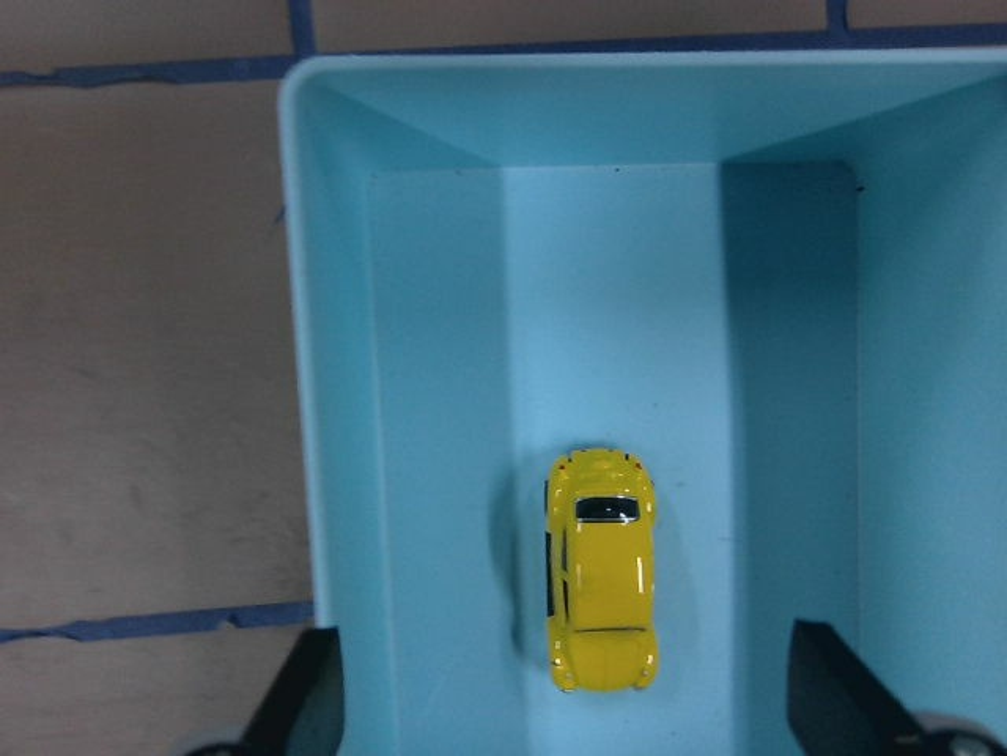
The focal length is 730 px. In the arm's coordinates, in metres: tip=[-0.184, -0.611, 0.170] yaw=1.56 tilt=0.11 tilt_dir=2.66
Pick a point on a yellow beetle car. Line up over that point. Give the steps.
Yellow beetle car: pixel (600, 489)
Where the gripper would land: (517, 512)
Offset right in the image: about 0.031 m
Offset up in the image: about 0.015 m
Image right, in the arm's axes = (cos(yaw), sin(yaw)) = (cos(1.56), sin(1.56)) = (0.011, 1.000)
Image up, in the arm's axes = (-sin(yaw), cos(yaw)) = (-1.000, 0.011)
Move = offset right * image right + offset up * image up = 0.031 * (0.011, 1.000) + 0.015 * (-1.000, 0.011) = (-0.015, 0.031) m
Target = tip + move = (-0.184, -0.611) + (-0.015, 0.031) = (-0.199, -0.580) m
Length of the move = sqrt((-0.015)^2 + 0.031^2) = 0.034 m
Lined up before moving (within 0.02 m)? 0.034 >= 0.02, so no
